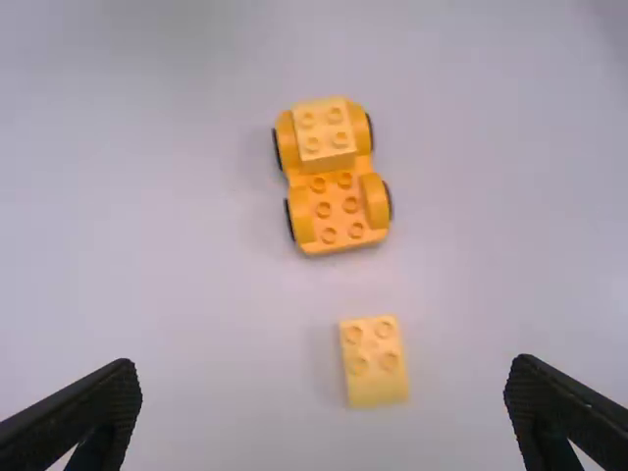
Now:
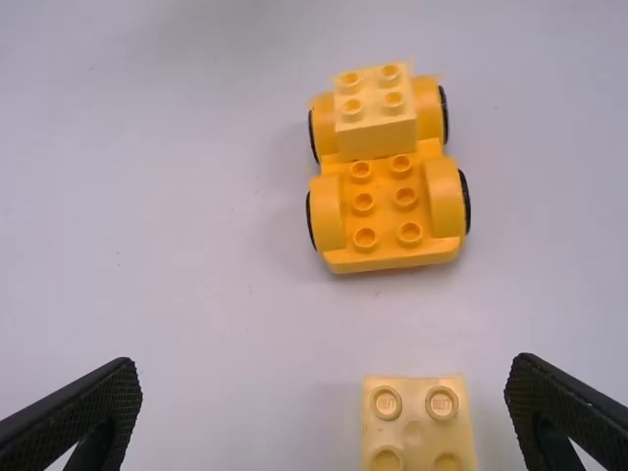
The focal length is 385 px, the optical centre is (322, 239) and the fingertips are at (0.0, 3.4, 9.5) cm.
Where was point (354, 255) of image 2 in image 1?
[323, 245]
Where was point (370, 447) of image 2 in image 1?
[347, 359]
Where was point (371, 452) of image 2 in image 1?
[349, 361]
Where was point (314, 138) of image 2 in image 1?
[280, 155]
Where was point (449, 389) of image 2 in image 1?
[388, 321]
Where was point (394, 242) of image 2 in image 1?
[348, 235]
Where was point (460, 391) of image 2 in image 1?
[394, 321]
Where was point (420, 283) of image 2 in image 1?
[362, 256]
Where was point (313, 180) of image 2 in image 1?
[289, 194]
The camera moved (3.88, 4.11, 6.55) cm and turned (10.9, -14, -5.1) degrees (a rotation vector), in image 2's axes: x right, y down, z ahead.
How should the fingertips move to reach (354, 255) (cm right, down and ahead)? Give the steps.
In image 1: (323, 245)
Lens distortion: small
With the camera's turn undone = (323, 245) rotated by (-10.9, 14, 5.1) degrees = (416, 325)
Parallax in y = 325 - 255 = 70 px
Pixels from centre = 325 - 239 = 86 px
Depth = (focal length * move down - pixels from centre * move ahead) / parallax = (385 * 4.11 - 86 * 6.55) / 70 = (1582.35 - 563.3) / 70 = 1019.05 / 70 = 14.6 cm
Right of the camera = (x - centre x) * depth / focal length = (354 - 322) * 14.6 / 385 = 1.2 cm
Down from the camera = (y - centre y) * depth / focal length = (255 - 239) * 14.6 / 385 = 0.6 cm
From the fingertips = (right, down, depth) - fingertips = (1.2, 0.6, 14.6) - (0.0, 3.4, 9.5) = (1.2, -2.8, 5.1) cm
If I closed now, would that point be between the fingertips? no
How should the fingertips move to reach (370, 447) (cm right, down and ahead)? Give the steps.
In image 1: (347, 359)
Lens distortion: small
With the camera's turn undone = (347, 359) rotated by (-10.9, 14, 5.1) degrees = (436, 460)
Parallax in x = 436 - 370 = 66 px
Pixels from centre = 436 - 322 = 114 px
Depth = (focal length * move right - pixels from centre * move ahead) / parallax = (385 * 3.88 - 114 * 6.55) / 66 = (1493.8 - 746.7) / 66 = 747.1 / 66 = 11.3 cm
Right of the camera = (x - centre x) * depth / focal length = (370 - 322) * 11.3 / 385 = 1.4 cm
Down from the camera = (y - centre y) * depth / focal length = (447 - 239) * 11.3 / 385 = 6.1 cm
From the fingertips = (right, down, depth) - fingertips = (1.4, 6.1, 11.3) - (0.0, 3.4, 9.5) = (1.4, 2.7, 1.8) cm
If I closed now, would that point be between the fingertips? no
